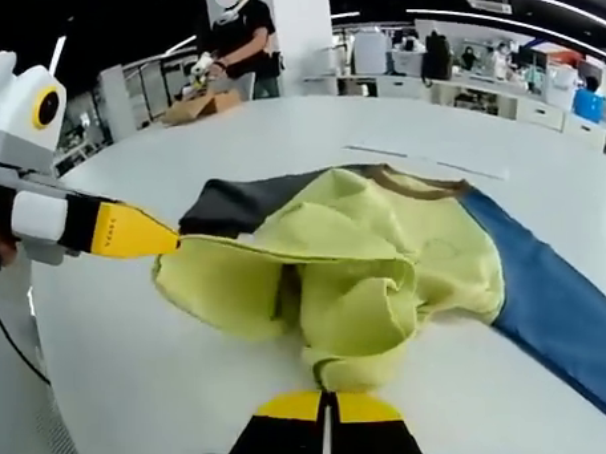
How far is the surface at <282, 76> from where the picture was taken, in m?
2.481 meters
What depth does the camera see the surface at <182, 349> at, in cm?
18.8 centimeters
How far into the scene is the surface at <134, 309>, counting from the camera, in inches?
9.1 inches
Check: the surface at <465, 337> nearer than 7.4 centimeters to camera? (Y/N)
N
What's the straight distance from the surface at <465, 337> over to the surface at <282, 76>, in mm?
2819 millimeters
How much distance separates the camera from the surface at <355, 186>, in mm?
289 millimeters
